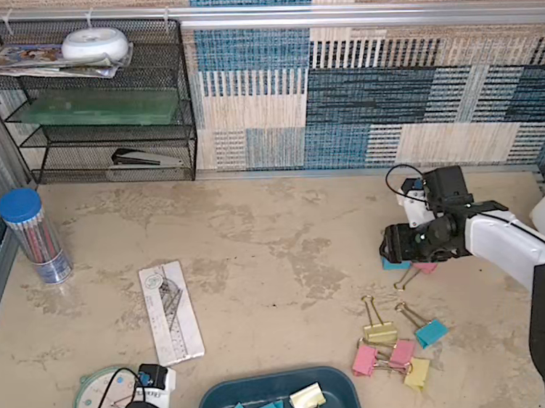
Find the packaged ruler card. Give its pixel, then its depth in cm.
(178, 338), 97.2 cm
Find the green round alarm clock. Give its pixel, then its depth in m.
(99, 392), 0.892 m
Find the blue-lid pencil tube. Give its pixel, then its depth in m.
(22, 209), 0.915 m
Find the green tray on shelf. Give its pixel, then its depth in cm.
(144, 105), 107.9 cm
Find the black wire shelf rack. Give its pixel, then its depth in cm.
(77, 97), 106.6 cm
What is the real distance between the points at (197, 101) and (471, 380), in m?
0.733
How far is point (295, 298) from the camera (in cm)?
102.8
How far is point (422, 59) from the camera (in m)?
1.065
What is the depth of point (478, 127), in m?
1.193
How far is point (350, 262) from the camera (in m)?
1.087
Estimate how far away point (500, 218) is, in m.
0.718
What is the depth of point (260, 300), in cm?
102.8
